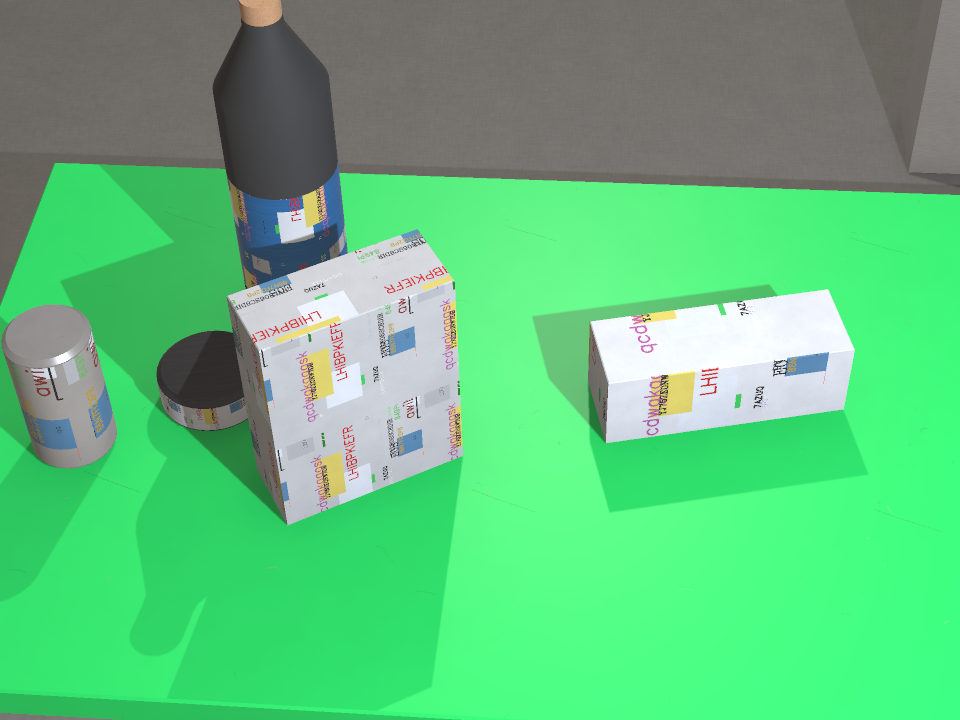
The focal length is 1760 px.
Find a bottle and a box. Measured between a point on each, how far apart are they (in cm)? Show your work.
Bottle: pixel (278, 148), depth: about 131.8 cm
Box: pixel (350, 374), depth: about 125.2 cm
Gap in the image plane: about 17.8 cm
Depth gap = 131.8 - 125.2 = 6.6 cm
Straight-line distance = sqrt(gap in the image plane^2 + depth gap^2) = sqrt(17.8^2 + 6.6^2) = 19.0 cm
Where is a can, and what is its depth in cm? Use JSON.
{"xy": [202, 382], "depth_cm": 138.8}
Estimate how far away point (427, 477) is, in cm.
136.1
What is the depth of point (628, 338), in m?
1.36
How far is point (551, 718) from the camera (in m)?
1.21
